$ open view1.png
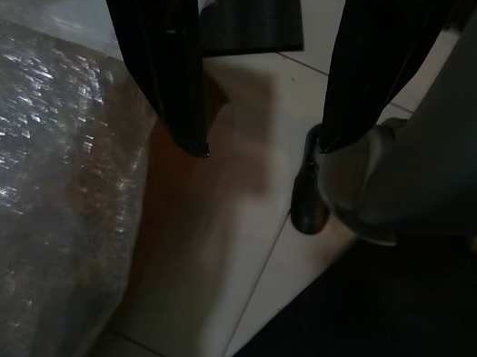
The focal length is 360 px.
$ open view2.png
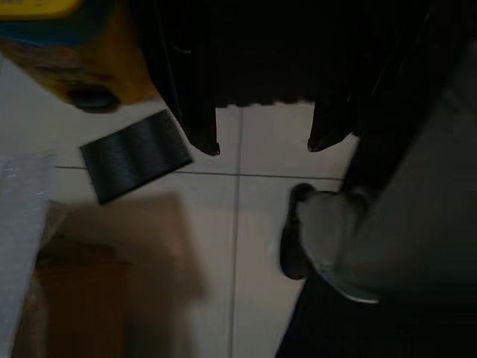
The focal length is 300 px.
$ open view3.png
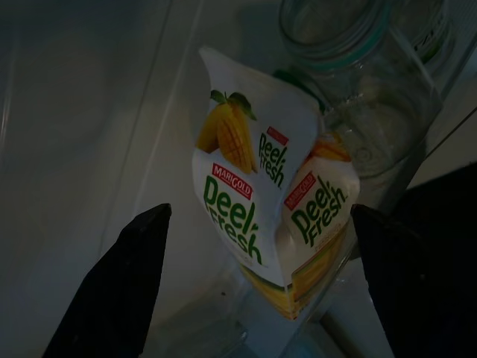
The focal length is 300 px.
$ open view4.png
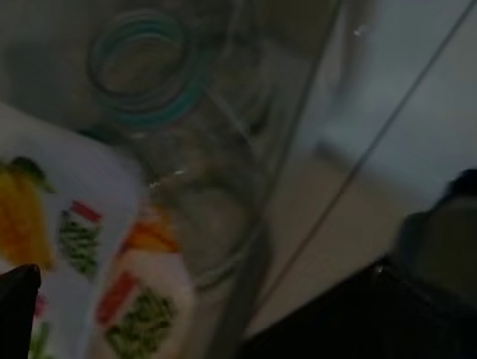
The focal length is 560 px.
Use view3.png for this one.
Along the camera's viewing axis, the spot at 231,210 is 15.0 cm out.
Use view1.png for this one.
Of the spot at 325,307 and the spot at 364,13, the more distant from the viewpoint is the spot at 325,307.
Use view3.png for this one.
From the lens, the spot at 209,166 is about 15.2 cm away.
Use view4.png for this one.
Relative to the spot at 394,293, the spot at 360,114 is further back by 57.6 cm.
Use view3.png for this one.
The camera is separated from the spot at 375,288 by 8.9 cm.
